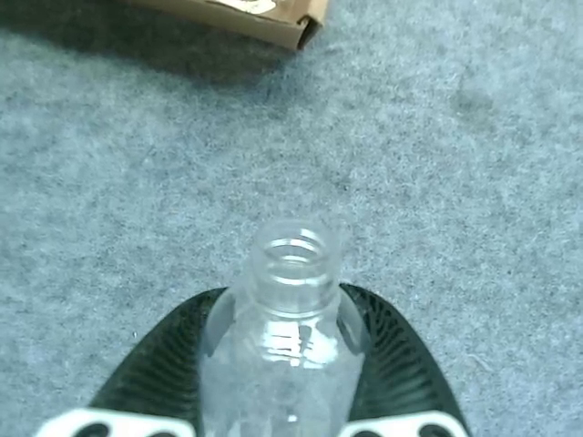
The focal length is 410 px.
the spot at pixel (435, 207) depth value	18.5 centimetres
straight-line distance the spot at pixel (121, 30) to the spot at pixel (435, 207)	15.0 centimetres
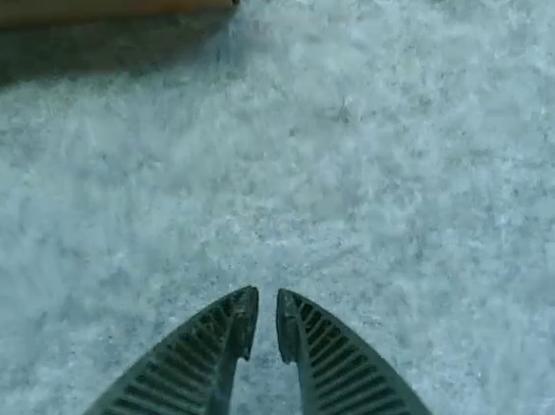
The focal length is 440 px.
the spot at pixel (111, 263) depth value	14.1 centimetres
straight-line distance the spot at pixel (111, 263) to the spot at pixel (333, 310)	7.1 centimetres
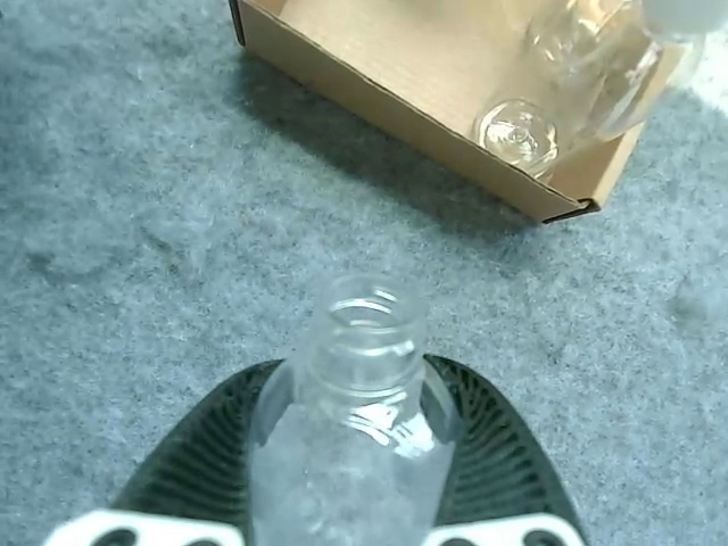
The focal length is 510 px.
the spot at pixel (54, 471) depth value	19.1 centimetres
straight-line distance the spot at pixel (577, 232) to the spot at pixel (431, 163)	7.1 centimetres
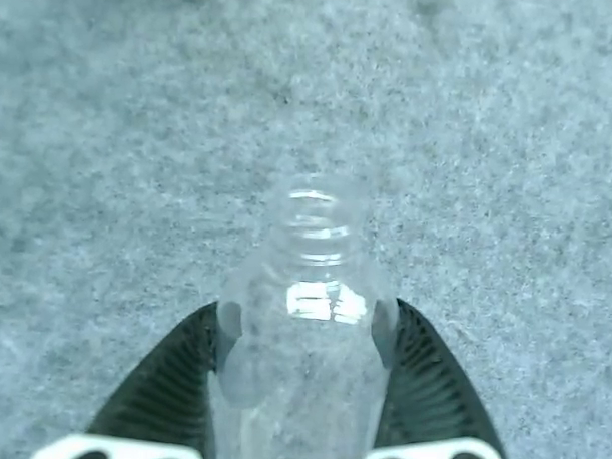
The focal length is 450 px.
the spot at pixel (15, 324) depth value	13.6 centimetres
straight-line distance the spot at pixel (445, 331) to the spot at pixel (221, 290)	8.7 centimetres
